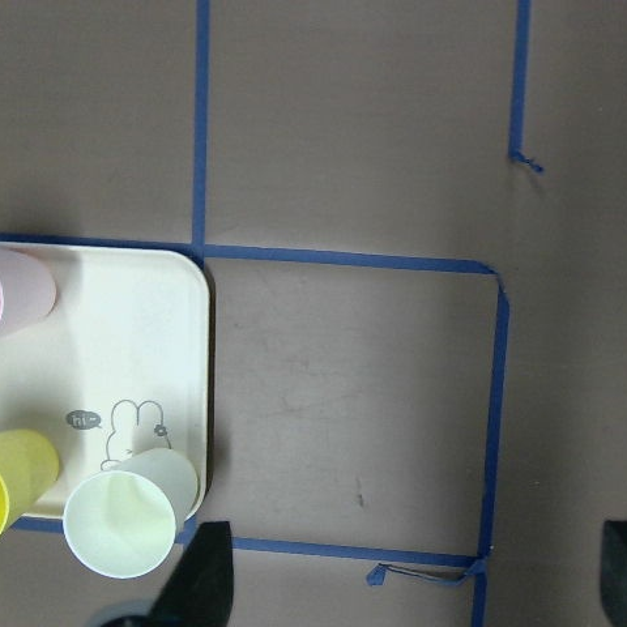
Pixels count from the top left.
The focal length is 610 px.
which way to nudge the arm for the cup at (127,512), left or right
Left.

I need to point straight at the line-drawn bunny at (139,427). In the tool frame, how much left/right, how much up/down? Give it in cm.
20.6 centimetres to the left, then 7.0 centimetres down.

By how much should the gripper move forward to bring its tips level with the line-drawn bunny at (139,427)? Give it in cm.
32.2 centimetres.

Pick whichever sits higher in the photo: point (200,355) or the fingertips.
Point (200,355).

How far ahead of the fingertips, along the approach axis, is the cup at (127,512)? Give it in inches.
11.9 inches.

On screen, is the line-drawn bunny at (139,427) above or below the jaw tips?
Above.

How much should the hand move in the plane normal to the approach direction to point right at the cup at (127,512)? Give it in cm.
21.1 centimetres to the left, then 13.3 centimetres down.

